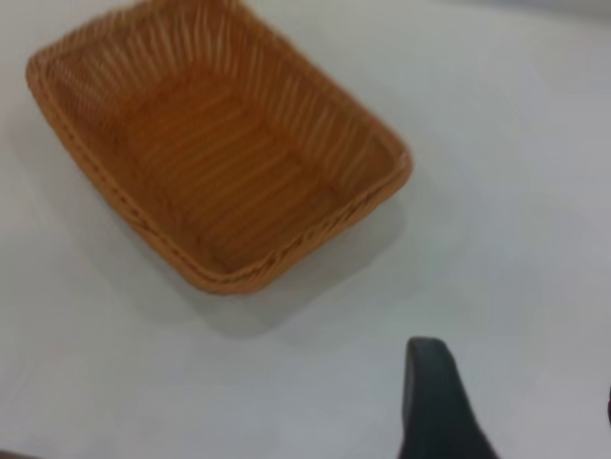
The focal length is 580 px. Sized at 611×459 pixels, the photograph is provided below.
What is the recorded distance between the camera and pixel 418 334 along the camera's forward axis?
1.533ft

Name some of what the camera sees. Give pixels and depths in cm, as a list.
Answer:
- basket [215, 143]: 54.9 cm

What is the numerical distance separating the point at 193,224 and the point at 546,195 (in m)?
0.319

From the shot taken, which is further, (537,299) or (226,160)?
(226,160)

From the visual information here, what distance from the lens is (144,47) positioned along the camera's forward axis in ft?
1.783

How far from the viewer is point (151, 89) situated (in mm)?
569

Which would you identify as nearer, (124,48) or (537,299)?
(537,299)

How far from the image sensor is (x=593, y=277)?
491mm

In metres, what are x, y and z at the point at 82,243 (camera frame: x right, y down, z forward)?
(-0.189, 0.008, 0.507)

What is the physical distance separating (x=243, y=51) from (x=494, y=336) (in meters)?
0.336

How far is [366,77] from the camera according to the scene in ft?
1.978

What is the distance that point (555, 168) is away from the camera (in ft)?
1.795

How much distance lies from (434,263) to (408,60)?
0.238m

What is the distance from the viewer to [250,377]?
0.451 metres

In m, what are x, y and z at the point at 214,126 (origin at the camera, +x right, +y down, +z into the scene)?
(-0.083, -0.104, 0.560)

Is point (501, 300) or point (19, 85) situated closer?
point (501, 300)

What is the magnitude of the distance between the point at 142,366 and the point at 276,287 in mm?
122

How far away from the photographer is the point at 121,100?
22.01 inches
